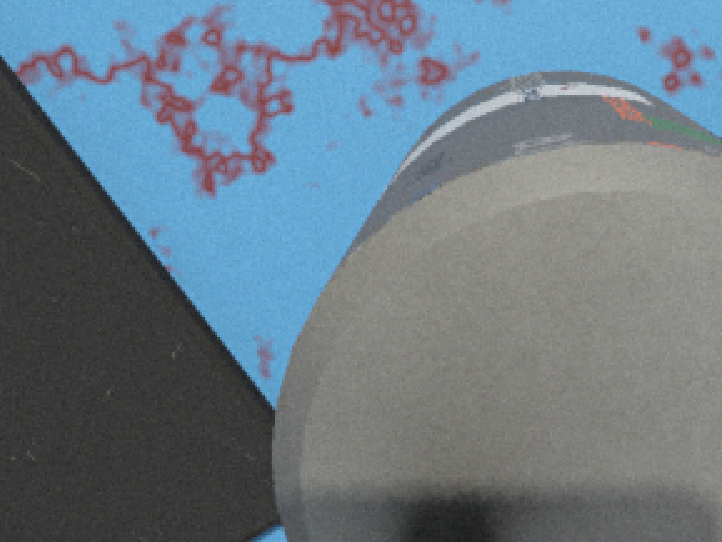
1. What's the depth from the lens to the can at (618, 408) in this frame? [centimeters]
Close to 10.0 centimeters.
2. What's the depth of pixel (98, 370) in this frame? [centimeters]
Close to 22.1 centimeters.
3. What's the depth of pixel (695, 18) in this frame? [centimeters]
Close to 19.2 centimeters.
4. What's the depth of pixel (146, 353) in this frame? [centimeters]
Close to 21.8 centimeters.
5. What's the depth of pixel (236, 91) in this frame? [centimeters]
Close to 20.9 centimeters.
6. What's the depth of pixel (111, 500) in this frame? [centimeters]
Close to 23.0 centimeters.
